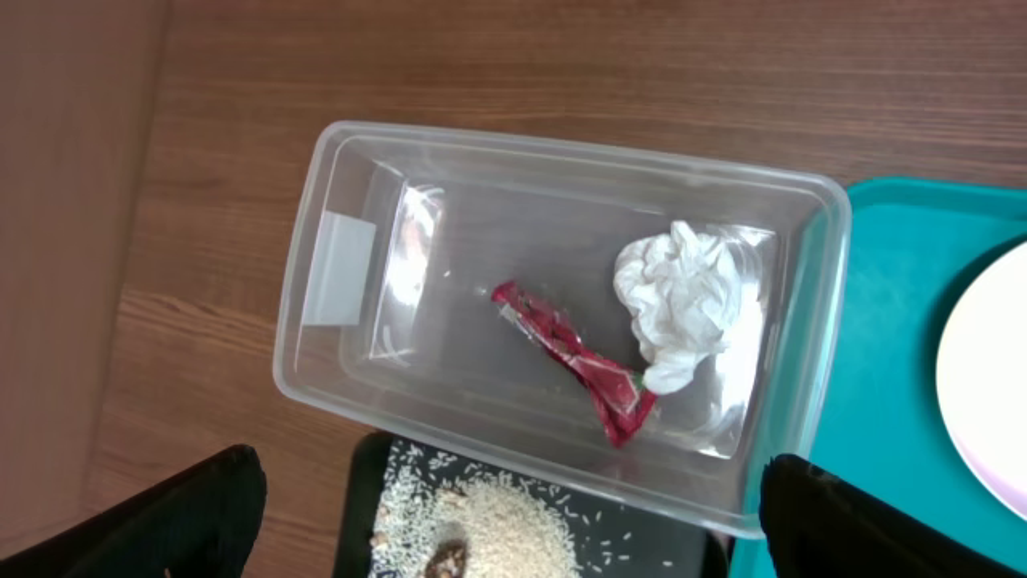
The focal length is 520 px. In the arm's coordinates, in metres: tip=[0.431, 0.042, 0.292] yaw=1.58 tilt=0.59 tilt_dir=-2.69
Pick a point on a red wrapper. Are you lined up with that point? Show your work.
Red wrapper: pixel (621, 400)
Where the gripper would land: (622, 368)
Offset right in the picture ≈ -0.001 m
Offset up in the picture ≈ -0.022 m
Picture right, in the arm's axes = (cos(yaw), sin(yaw)) = (cos(1.58), sin(1.58)) = (-0.009, 1.000)
Picture up, in the arm's axes = (-sin(yaw), cos(yaw)) = (-1.000, -0.009)
Move = offset right · picture right + offset up · picture up = -0.001 · (-0.009, 1.000) + (-0.022) · (-1.000, -0.009) = (0.022, -0.001) m
Target = tip + move = (0.431, 0.042) + (0.022, -0.001) = (0.453, 0.041) m
Length of the move = √(0.022² + (-0.001)²) = 0.022 m
Lined up (within 0.02 m)? 0.022 ≥ 0.02, so no
